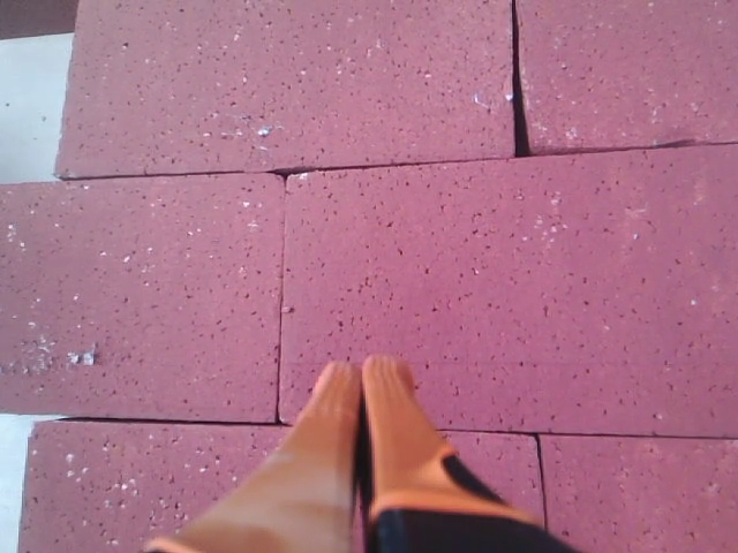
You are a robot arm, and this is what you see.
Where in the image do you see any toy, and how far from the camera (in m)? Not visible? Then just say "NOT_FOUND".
NOT_FOUND

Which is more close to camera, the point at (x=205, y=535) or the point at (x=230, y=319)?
I'd say the point at (x=205, y=535).

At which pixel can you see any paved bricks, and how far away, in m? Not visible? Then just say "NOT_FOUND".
(x=506, y=277), 0.250 m

